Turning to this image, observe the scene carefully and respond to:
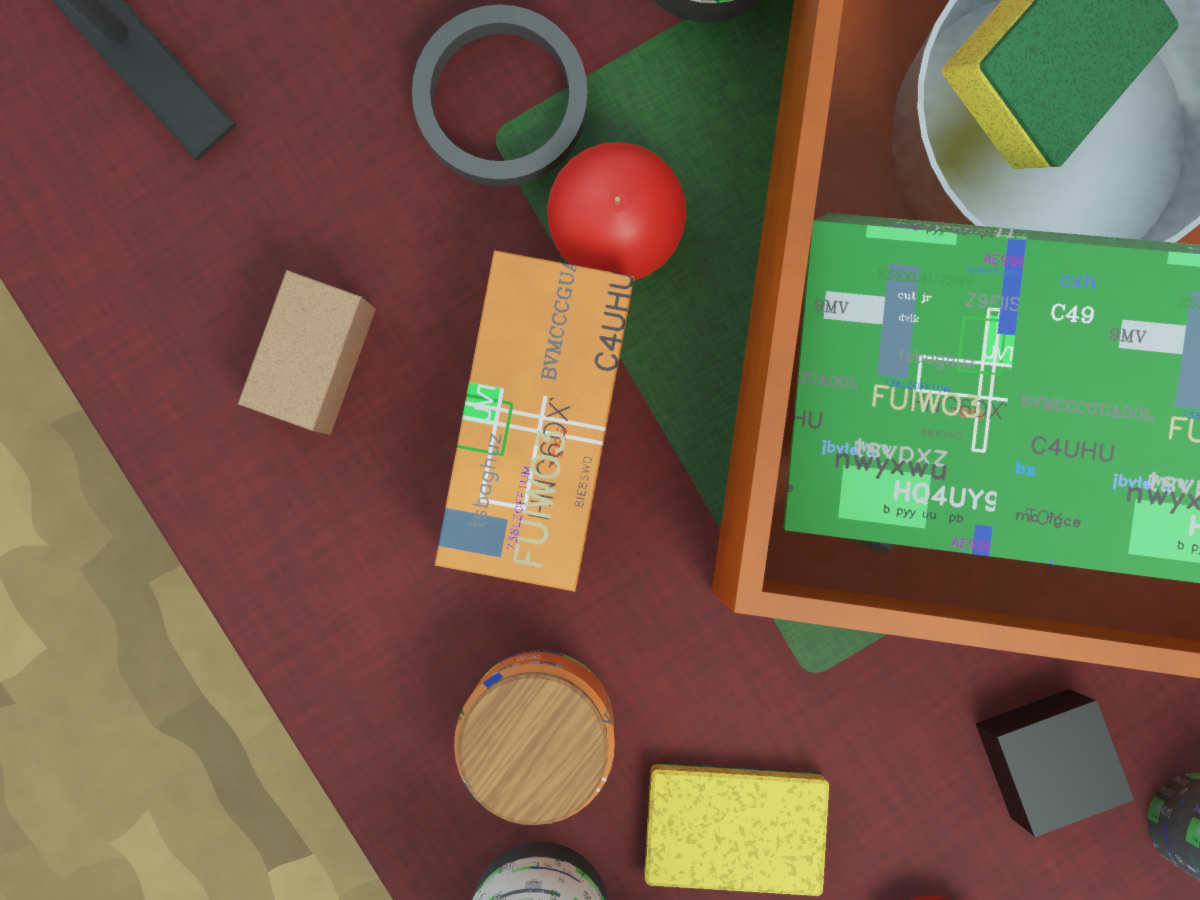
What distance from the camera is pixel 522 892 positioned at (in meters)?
0.864

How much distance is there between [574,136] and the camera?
974mm

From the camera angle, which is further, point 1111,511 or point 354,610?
point 354,610

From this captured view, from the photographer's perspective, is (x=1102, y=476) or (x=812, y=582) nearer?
(x=1102, y=476)

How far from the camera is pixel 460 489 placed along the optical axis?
2.958 feet

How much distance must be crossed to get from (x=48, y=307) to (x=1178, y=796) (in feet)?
2.208

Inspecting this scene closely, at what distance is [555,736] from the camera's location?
88.5 cm

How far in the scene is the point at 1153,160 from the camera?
0.992 metres

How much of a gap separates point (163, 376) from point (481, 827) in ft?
1.007

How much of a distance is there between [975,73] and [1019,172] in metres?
0.147

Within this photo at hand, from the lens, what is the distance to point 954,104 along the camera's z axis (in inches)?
39.07

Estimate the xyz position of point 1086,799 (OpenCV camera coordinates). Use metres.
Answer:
(0.254, 0.183, 0.935)

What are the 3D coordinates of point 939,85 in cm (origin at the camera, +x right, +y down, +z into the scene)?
(18.9, -20.3, 99.3)

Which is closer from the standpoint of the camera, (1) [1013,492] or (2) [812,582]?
(1) [1013,492]

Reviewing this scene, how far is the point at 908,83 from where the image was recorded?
94.9cm

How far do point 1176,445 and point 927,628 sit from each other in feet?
0.459

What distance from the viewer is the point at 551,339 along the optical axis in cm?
90.3
